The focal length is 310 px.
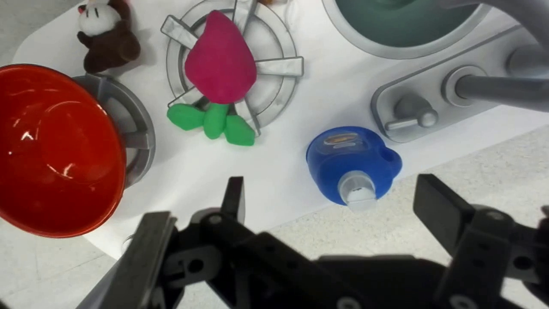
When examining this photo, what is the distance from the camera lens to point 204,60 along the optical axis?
10.58 inches

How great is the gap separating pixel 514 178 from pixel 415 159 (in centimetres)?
67.5

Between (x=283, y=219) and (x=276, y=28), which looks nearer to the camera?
(x=276, y=28)

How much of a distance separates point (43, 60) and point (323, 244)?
0.783 metres

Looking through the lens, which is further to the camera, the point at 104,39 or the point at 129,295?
the point at 104,39

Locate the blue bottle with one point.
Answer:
(348, 158)

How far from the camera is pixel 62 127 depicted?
1.078ft

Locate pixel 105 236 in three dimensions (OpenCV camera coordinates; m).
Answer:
(-0.213, 0.102, 0.396)

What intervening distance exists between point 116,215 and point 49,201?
0.076 meters

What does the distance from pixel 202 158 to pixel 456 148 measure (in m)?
0.273

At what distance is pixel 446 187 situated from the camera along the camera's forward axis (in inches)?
5.47

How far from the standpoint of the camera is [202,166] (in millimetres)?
359

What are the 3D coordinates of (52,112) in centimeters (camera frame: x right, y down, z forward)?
(-22.8, -4.4, 32.3)

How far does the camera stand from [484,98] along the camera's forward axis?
26.2 centimetres

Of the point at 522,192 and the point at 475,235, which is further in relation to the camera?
the point at 522,192

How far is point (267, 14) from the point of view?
30.2 cm

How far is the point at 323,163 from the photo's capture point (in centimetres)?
25.7

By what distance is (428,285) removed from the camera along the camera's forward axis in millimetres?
84

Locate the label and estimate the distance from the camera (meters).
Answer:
(341, 140), 0.281 meters
